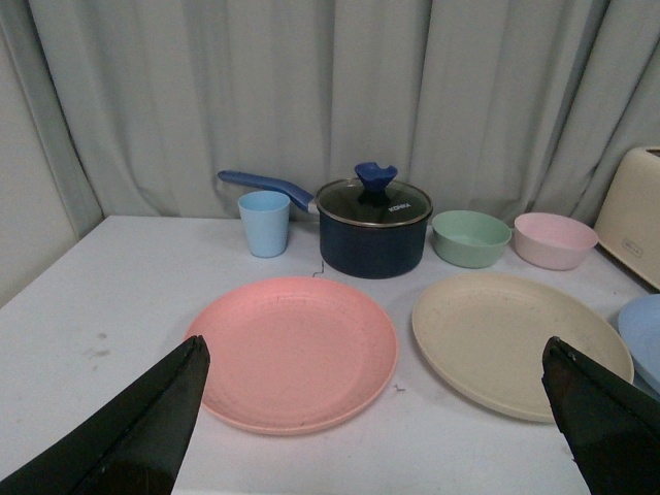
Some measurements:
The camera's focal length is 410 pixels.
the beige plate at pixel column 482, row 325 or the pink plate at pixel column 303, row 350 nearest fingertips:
The pink plate
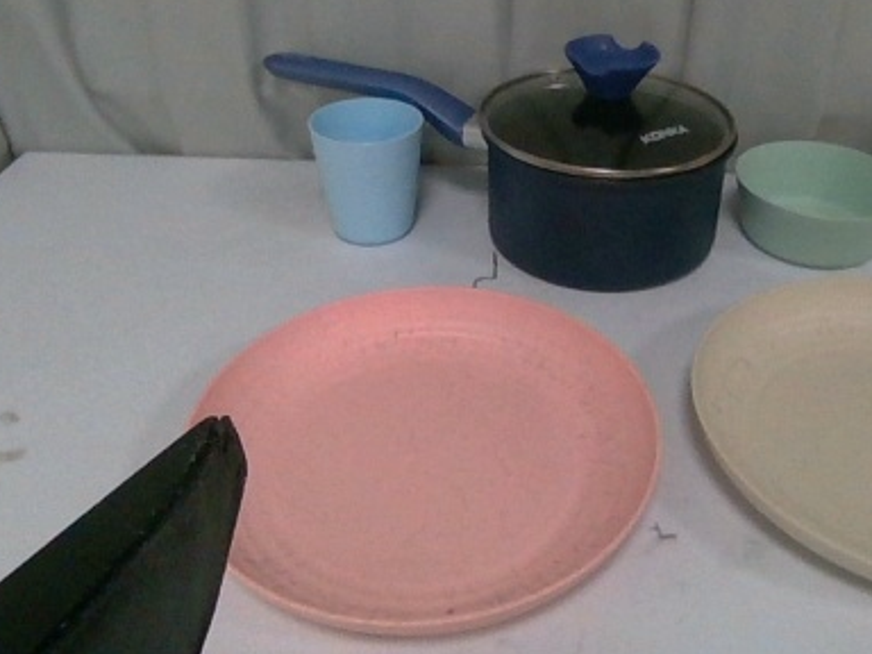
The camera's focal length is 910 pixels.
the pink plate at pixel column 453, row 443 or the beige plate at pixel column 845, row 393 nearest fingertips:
The pink plate
